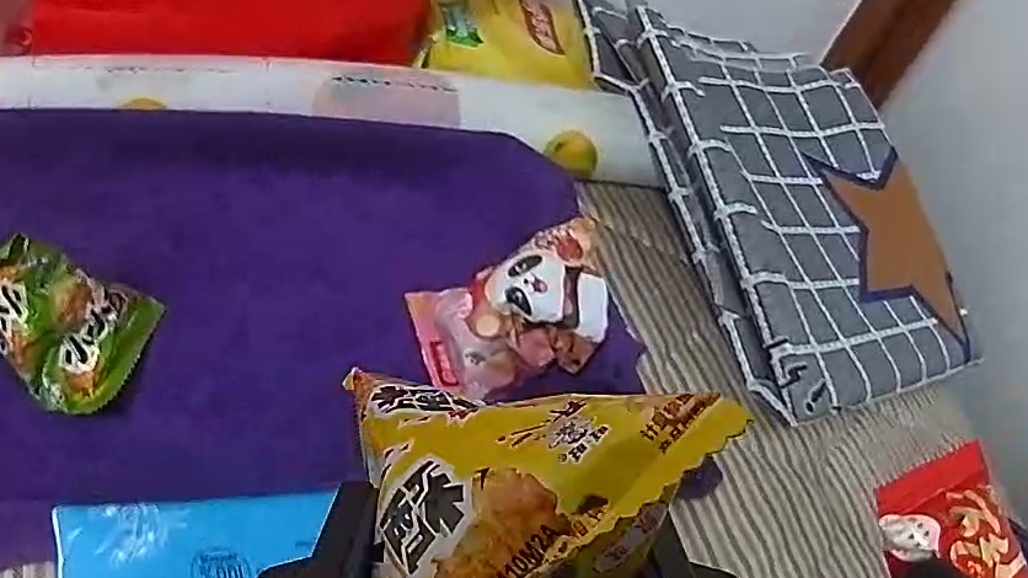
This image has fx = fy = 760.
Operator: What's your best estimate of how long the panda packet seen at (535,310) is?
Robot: 89 millimetres
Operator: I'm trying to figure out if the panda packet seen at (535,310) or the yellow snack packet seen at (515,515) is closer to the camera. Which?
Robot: The yellow snack packet
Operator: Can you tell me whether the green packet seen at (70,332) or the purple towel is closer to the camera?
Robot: The green packet
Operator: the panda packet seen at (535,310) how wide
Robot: 51 millimetres
